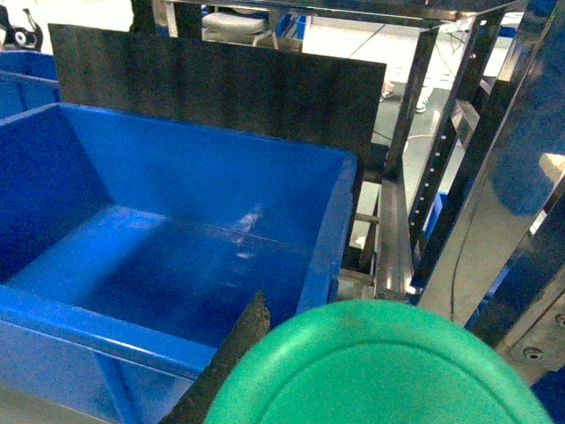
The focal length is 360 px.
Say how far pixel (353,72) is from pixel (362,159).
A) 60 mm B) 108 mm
B)
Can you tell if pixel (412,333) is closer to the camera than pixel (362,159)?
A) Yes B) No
A)
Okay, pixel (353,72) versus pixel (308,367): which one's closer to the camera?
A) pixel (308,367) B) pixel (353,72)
A)
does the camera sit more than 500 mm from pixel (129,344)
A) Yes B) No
B)
